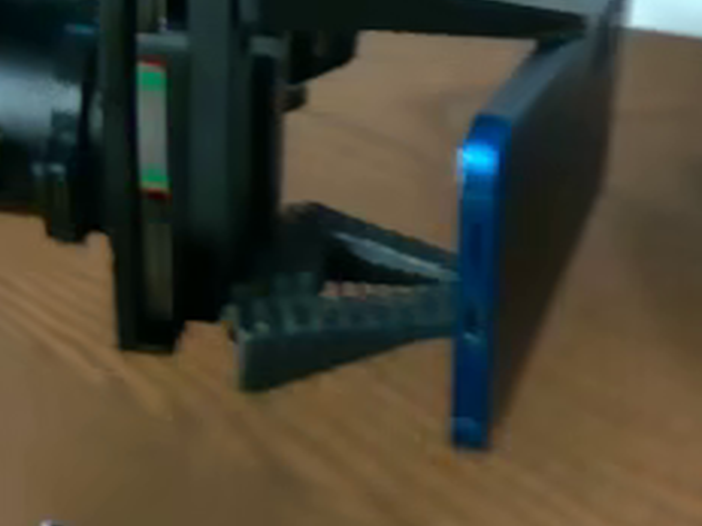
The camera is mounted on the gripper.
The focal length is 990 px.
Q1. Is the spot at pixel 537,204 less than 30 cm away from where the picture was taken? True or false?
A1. True.

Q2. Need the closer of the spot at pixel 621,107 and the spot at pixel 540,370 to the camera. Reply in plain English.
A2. The spot at pixel 621,107 and the spot at pixel 540,370 differ in depth, and the closer of them is the spot at pixel 540,370.

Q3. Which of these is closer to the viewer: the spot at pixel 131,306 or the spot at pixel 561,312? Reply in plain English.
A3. In the comparison between the spot at pixel 131,306 and the spot at pixel 561,312, the closer to the camera is the spot at pixel 131,306.

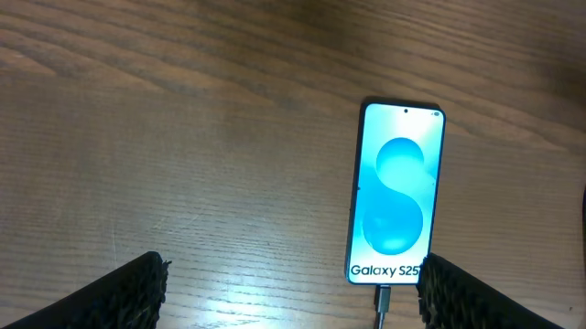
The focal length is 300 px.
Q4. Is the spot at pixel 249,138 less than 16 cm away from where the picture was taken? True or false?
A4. False.

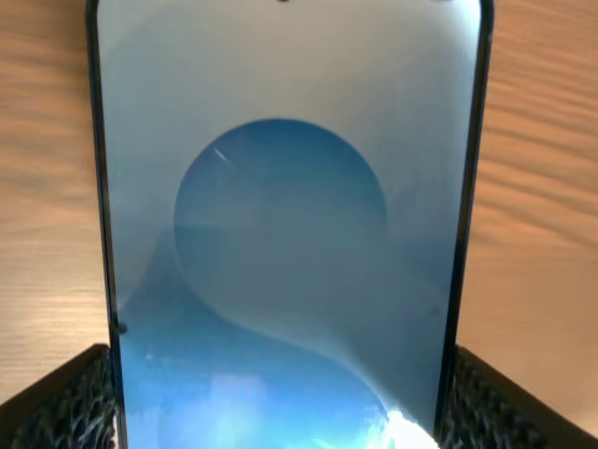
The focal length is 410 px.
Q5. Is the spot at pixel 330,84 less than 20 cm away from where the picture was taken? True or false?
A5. True.

